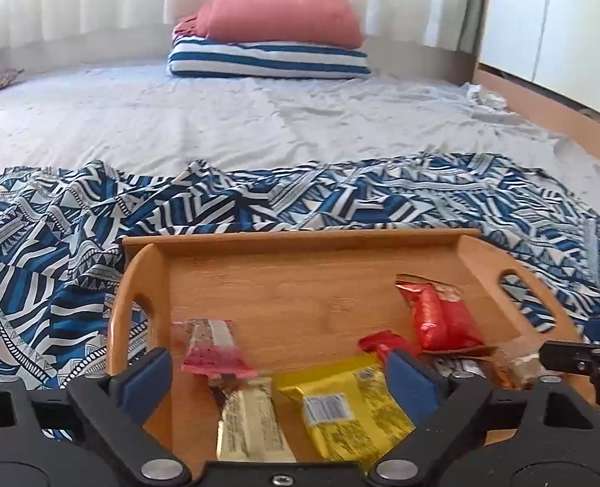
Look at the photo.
depth check: point column 396, row 244 vs point column 371, row 10, which is farther
(A) point column 396, row 244
(B) point column 371, row 10
-> (B) point column 371, row 10
depth check: point column 412, row 14 vs point column 507, row 201, which is farther
(A) point column 507, row 201
(B) point column 412, row 14
-> (B) point column 412, row 14
depth check: point column 492, row 215 vs point column 383, row 48, which is farther
(A) point column 492, row 215
(B) point column 383, row 48
-> (B) point column 383, row 48
What is the depth value of point column 13, row 87?
(A) 4130 millimetres
(B) 1040 millimetres
(C) 2072 millimetres
(D) 8229 millimetres
-> (B) 1040 millimetres
